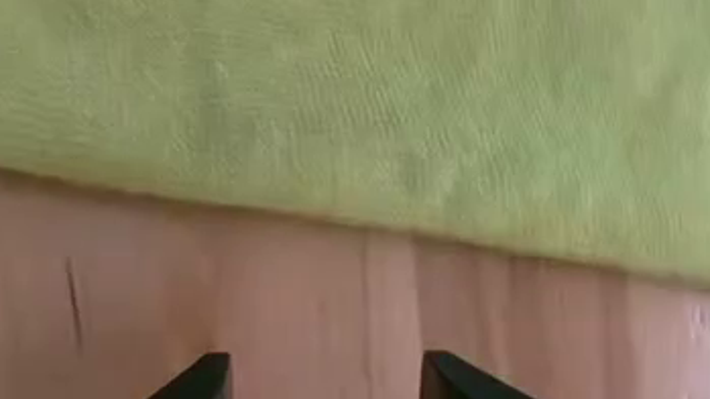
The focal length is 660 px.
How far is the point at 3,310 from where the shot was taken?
116 mm

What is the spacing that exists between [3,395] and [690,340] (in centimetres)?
15.5

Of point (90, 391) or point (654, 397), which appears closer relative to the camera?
point (90, 391)

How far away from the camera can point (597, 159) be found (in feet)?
0.549

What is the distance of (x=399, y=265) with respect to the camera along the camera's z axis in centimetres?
14.5

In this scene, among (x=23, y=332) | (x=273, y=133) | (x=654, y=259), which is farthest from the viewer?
(x=654, y=259)

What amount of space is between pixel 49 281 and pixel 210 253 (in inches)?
1.25

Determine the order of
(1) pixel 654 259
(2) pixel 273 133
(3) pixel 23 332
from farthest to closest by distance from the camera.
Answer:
(1) pixel 654 259 > (2) pixel 273 133 > (3) pixel 23 332

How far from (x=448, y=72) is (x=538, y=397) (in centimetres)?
7.6

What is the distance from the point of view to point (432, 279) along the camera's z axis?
147 millimetres

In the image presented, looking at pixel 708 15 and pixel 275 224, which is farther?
pixel 708 15

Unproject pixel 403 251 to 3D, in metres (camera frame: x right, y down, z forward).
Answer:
(0.010, 0.012, 0.146)

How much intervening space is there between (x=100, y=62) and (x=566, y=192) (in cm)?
10.8

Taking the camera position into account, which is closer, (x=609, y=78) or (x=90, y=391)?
(x=90, y=391)

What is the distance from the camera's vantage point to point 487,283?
151 mm

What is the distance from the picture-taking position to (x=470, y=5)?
16.3cm

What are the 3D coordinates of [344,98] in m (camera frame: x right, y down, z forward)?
(-0.003, -0.022, 0.148)

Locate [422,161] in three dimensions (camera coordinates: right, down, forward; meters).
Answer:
(0.014, -0.008, 0.151)

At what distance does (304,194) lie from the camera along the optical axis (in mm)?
140

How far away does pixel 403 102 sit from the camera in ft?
0.501

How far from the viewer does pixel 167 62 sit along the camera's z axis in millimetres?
136

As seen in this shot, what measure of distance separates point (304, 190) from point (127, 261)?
0.130ft

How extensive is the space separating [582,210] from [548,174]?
12 millimetres
